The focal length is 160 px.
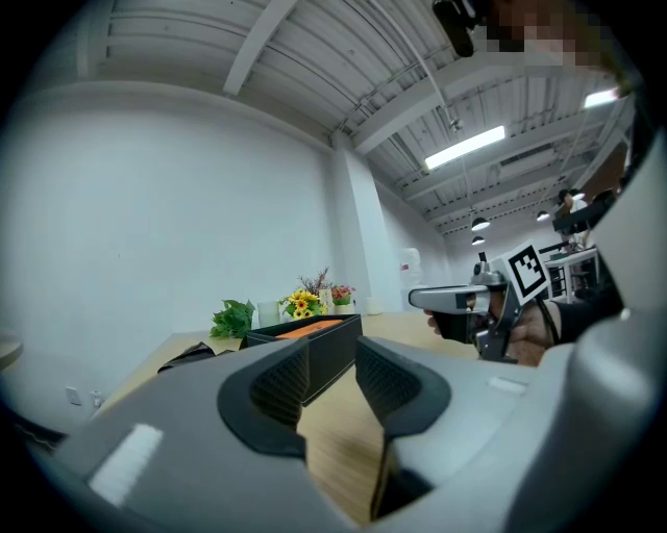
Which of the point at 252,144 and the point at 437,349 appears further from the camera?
the point at 252,144

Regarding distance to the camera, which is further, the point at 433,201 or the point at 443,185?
the point at 433,201

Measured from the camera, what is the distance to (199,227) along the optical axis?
756mm

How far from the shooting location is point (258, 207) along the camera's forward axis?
1.047m

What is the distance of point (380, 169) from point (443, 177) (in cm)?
135.7

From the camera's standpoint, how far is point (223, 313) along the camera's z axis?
0.539 m

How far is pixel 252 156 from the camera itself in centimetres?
106.1

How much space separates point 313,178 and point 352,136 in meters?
1.100

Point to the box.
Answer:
(274,334)

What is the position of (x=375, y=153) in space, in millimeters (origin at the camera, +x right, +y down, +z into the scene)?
(708, -1889, 2334)

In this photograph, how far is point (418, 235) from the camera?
3.542 m

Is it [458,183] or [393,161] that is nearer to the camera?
[393,161]

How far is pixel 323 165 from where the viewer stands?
1669 mm

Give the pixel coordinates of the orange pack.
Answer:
(312, 327)

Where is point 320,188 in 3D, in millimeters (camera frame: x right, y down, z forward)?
(-145, -771, 1534)

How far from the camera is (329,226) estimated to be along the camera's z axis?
4.939ft

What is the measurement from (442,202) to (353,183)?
3958 millimetres

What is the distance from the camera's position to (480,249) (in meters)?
4.096

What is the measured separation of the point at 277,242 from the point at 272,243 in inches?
1.63
